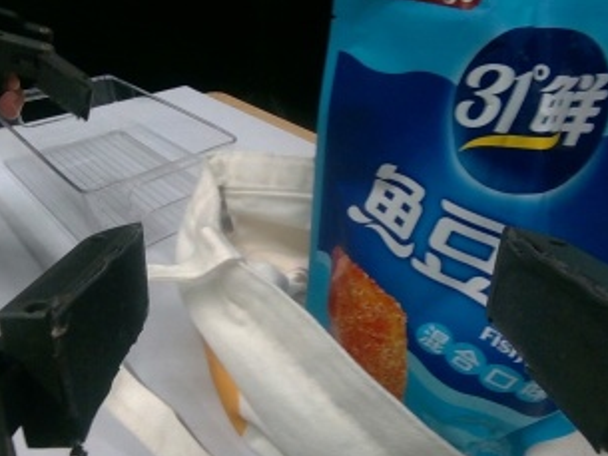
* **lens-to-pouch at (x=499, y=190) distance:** 182 mm
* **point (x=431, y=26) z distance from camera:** 180 mm
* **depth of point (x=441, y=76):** 183 mm
